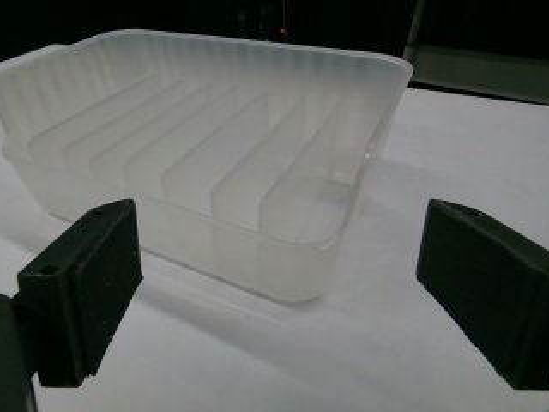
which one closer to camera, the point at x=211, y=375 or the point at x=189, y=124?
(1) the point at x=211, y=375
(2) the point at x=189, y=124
1
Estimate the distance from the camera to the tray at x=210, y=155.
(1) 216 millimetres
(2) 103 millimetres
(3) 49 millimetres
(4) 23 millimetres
1
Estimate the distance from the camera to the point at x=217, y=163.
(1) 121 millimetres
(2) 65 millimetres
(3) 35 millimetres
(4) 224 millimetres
4
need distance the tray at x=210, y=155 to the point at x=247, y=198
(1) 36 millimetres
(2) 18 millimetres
1
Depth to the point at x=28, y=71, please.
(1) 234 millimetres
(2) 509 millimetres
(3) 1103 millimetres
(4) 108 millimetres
1
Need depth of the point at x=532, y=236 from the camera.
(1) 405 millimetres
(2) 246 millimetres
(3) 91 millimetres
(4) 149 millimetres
2
